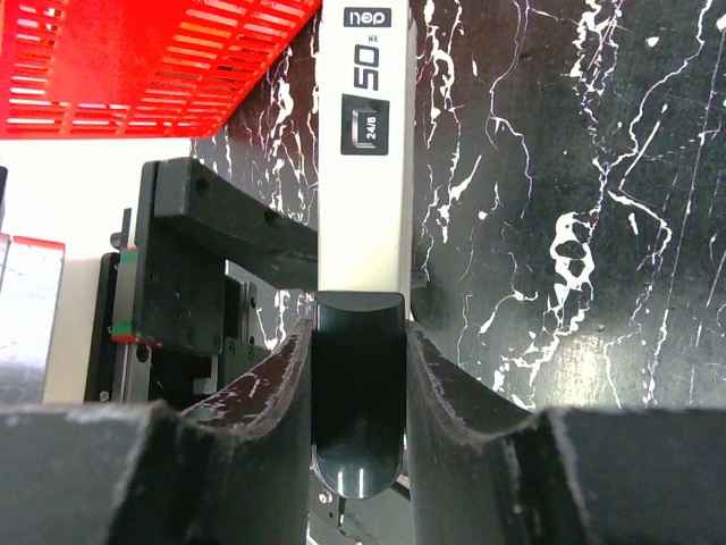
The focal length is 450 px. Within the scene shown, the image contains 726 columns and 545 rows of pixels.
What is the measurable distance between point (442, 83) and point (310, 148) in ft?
0.515

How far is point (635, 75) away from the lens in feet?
0.731

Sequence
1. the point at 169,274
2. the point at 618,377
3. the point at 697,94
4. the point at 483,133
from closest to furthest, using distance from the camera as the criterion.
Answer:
the point at 169,274
the point at 697,94
the point at 618,377
the point at 483,133

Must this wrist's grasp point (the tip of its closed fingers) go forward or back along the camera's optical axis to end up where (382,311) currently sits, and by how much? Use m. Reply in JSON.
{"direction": "back", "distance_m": 0.027}

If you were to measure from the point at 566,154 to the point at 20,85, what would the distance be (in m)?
0.412

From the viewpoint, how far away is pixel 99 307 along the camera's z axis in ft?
0.488

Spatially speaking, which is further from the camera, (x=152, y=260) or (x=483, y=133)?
(x=483, y=133)

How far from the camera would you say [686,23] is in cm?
20.6

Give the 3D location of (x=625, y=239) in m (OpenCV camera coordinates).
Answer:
(0.137, -0.020, 0.234)

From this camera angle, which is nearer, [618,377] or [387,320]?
[387,320]

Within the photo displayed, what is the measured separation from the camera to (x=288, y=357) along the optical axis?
109 mm

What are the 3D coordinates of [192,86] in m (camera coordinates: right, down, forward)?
(-0.170, -0.185, 0.428)

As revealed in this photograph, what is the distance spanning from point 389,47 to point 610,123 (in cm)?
17.0

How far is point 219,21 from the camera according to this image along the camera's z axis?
1.161ft

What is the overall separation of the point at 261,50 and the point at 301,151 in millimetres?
96

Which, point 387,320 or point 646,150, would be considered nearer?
point 387,320

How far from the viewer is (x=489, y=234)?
0.960 feet

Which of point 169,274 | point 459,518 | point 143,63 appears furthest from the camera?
point 143,63

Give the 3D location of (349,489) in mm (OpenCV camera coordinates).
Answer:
(-5, 64, 132)

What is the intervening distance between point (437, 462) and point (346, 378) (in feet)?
0.148

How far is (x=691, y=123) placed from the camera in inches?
8.20

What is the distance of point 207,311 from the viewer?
17.1cm

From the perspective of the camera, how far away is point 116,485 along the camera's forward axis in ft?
0.118

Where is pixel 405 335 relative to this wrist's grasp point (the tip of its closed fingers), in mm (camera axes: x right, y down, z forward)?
(13, -2, -15)

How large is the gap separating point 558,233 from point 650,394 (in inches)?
3.90

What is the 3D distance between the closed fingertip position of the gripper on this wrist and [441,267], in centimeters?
18.5

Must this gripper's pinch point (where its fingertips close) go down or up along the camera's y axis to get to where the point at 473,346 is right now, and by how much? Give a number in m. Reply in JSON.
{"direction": "down", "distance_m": 0.029}
